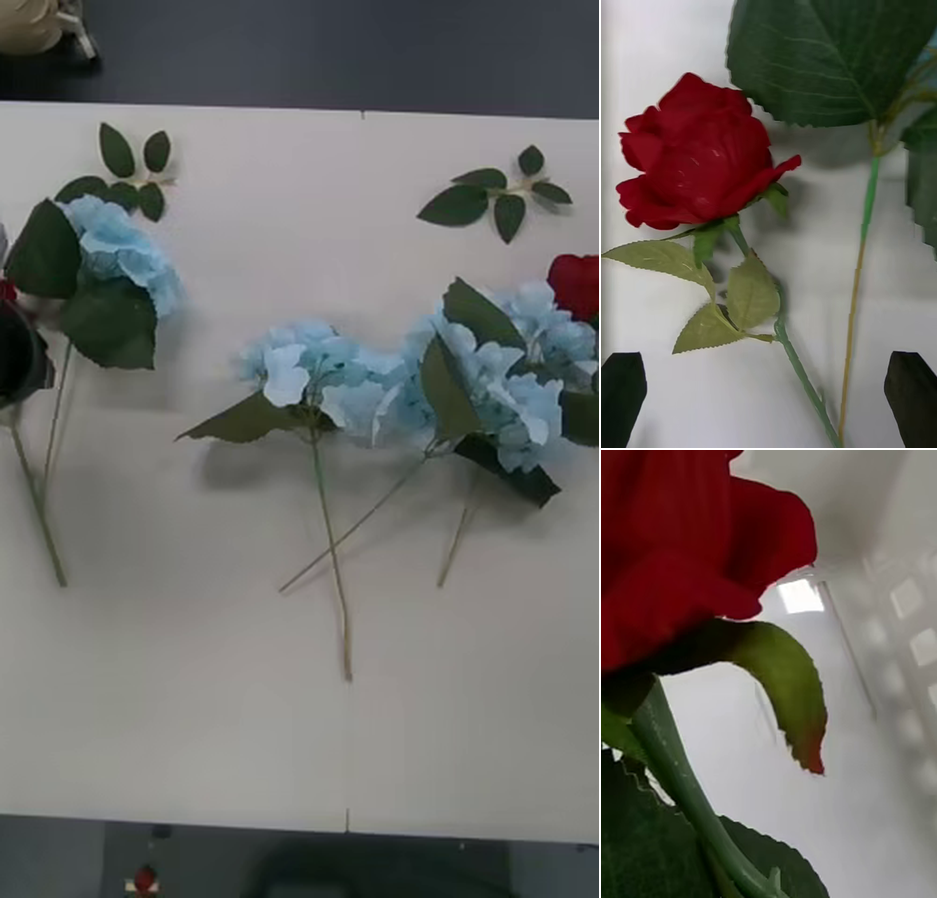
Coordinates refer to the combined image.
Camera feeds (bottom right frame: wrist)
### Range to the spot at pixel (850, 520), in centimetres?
26.2 cm.

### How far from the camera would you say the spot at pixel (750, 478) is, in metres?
0.216 m.

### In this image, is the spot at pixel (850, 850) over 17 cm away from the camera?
Yes.

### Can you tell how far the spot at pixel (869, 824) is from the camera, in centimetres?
24.2 cm.

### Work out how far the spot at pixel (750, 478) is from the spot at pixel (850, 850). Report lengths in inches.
6.6 in.

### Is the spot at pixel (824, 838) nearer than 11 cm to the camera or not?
No.

